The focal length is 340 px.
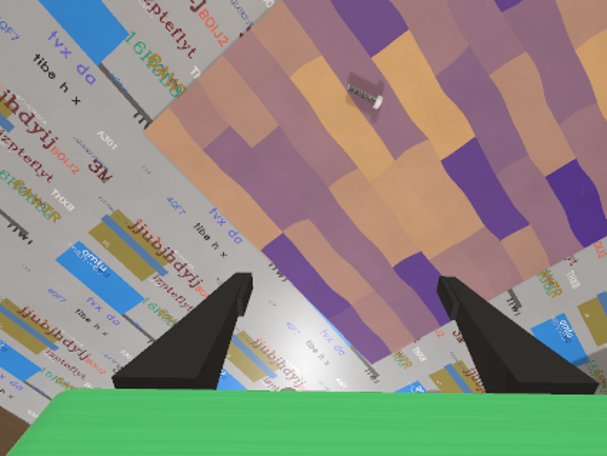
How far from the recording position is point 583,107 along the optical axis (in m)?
0.267

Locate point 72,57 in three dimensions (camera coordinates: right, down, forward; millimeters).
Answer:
(-189, -144, 292)

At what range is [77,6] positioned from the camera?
0.275m

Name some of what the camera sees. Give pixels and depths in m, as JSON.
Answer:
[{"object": "bolt", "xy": [366, 96], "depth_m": 0.275}]

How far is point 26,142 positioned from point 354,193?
30.7cm

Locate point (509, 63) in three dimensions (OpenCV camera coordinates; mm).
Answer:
(172, -137, 258)

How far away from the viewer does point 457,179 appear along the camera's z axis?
0.305m

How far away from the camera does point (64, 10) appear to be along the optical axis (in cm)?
27.7

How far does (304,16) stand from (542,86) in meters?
0.206

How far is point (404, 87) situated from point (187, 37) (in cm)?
18.4

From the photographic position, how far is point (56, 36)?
11.26 inches

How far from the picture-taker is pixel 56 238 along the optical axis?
37.4cm

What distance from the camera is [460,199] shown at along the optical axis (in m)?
0.314

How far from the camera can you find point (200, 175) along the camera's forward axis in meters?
0.327
